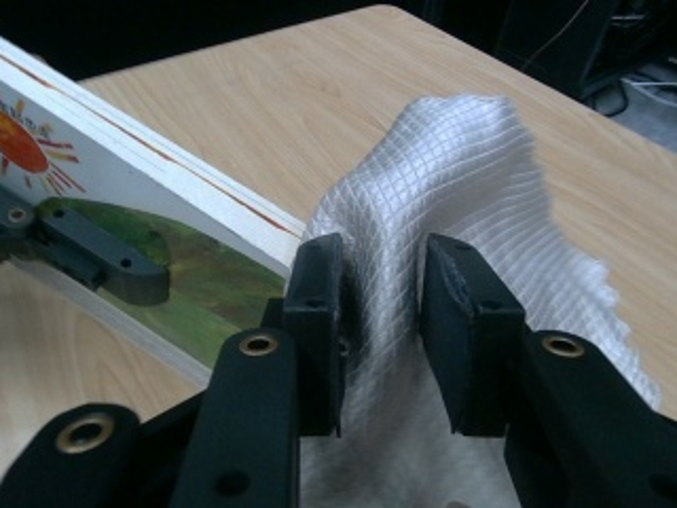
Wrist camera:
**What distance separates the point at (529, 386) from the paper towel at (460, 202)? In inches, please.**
2.3

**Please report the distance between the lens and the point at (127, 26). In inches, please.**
36.9

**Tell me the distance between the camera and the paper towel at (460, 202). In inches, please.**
4.6

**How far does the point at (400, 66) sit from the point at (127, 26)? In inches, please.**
28.3

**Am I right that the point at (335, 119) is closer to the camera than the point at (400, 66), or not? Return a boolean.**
True

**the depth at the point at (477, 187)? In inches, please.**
4.7

